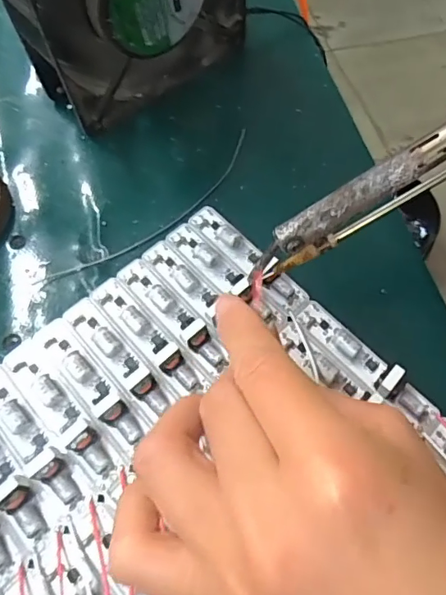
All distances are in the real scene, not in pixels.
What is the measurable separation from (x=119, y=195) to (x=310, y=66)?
15.1 centimetres

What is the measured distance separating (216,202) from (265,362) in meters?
0.135

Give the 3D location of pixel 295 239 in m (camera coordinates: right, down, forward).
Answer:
(0.030, -0.024, 0.195)

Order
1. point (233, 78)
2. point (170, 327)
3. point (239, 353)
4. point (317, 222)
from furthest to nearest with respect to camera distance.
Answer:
point (233, 78) > point (170, 327) > point (317, 222) > point (239, 353)

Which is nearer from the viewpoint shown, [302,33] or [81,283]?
[81,283]

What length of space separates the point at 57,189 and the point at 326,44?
1.329 metres

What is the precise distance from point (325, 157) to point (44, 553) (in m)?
0.226

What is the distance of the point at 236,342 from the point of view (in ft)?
0.525

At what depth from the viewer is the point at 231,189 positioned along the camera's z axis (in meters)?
0.266

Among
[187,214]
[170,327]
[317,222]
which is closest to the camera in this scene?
[317,222]

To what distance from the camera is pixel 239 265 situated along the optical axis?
243 mm

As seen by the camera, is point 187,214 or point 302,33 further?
point 302,33

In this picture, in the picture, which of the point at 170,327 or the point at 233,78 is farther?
the point at 233,78

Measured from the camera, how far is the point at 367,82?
1.248 metres

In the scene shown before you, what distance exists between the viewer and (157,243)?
0.826ft

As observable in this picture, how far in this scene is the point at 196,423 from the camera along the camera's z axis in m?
0.157

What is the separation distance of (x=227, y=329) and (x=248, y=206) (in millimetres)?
113

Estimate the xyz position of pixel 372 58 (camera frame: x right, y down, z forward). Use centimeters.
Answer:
(42.2, -67.8, 128.6)

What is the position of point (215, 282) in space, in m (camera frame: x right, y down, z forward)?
(-0.003, -0.008, 0.241)

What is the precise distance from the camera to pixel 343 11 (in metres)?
1.352

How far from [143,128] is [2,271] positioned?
107 mm

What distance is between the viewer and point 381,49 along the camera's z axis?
1.312 m

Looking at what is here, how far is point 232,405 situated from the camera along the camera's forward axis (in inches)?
5.79
